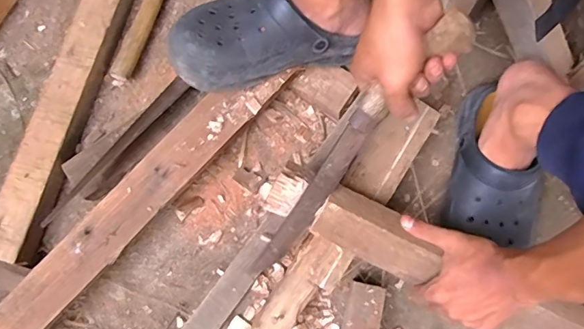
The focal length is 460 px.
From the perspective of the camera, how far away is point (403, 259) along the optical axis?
0.518m

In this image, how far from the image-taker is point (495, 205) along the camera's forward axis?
563mm

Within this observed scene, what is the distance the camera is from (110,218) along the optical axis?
0.583 metres

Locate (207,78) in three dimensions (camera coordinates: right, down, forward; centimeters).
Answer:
(-10.2, -10.3, 55.2)

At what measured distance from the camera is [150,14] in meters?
0.703

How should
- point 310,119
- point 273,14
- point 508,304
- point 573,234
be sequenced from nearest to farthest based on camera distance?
point 573,234 < point 508,304 < point 273,14 < point 310,119

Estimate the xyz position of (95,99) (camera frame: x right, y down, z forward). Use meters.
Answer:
(-0.293, -0.096, 0.686)

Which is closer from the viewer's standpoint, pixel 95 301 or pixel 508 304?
pixel 508 304

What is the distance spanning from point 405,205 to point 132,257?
384 mm

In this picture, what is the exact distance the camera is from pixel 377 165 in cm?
57.8

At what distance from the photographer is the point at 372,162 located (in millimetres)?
578

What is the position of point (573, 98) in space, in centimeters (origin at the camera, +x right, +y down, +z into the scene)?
(28.3, -6.6, 46.1)

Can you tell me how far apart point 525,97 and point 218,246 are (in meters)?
0.426

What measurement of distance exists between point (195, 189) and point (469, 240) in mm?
366

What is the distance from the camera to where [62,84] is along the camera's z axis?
65.5 cm

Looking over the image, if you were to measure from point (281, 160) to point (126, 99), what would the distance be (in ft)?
0.818

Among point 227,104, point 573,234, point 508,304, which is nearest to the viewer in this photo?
point 573,234

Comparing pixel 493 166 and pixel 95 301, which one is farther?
pixel 95 301

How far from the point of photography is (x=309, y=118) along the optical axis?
0.678 meters

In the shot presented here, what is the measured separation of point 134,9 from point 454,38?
1.737 feet

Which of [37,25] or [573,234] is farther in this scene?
[37,25]

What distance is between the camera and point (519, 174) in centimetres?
55.1

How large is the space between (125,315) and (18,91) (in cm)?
37.4
